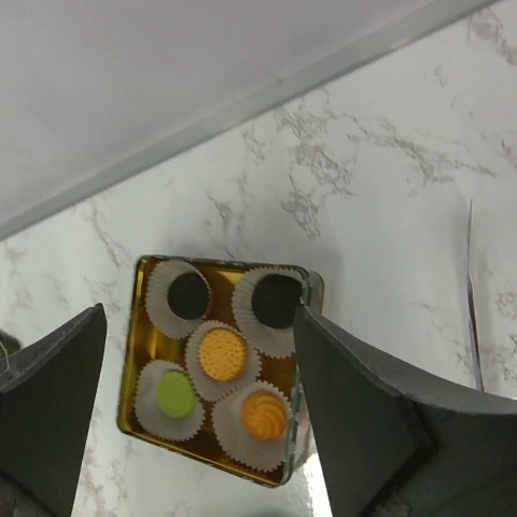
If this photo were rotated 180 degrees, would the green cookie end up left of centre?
no
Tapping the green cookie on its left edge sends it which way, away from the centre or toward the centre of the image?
toward the centre
